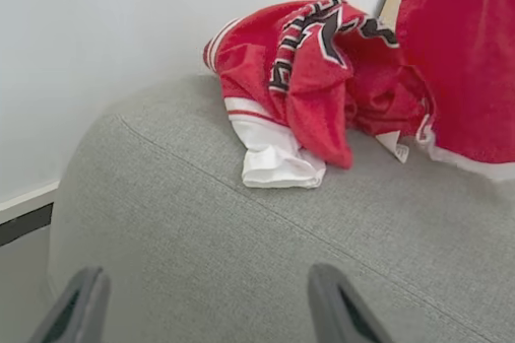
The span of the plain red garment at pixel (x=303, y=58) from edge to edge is 12 centimeters.
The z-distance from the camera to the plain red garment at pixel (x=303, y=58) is 35 centimeters.
